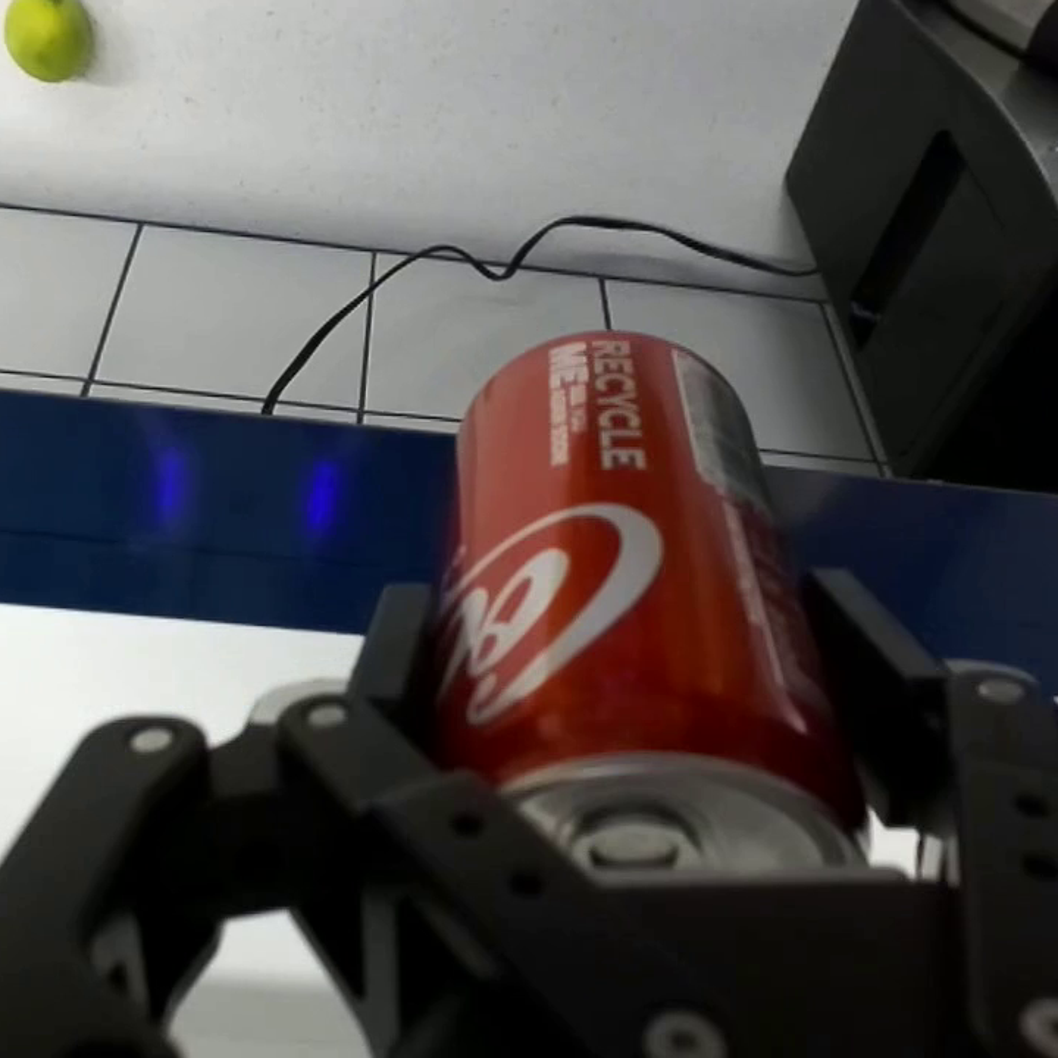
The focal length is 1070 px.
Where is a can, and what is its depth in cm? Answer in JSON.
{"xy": [632, 707], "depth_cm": 12.5}
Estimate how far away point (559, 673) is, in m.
0.131
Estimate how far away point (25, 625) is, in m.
0.255
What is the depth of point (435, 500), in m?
0.289
